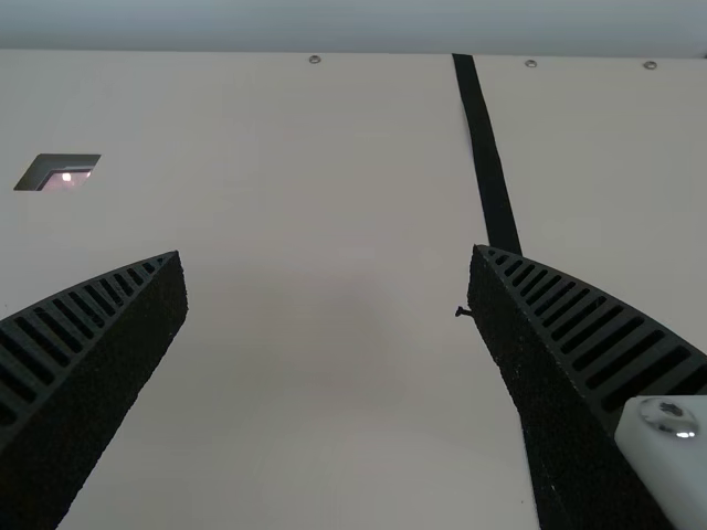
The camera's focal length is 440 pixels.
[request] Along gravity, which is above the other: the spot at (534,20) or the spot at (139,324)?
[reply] spot at (139,324)
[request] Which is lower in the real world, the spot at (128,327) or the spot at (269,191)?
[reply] spot at (269,191)
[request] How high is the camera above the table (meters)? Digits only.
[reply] 0.268
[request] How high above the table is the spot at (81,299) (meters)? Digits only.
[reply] 0.191
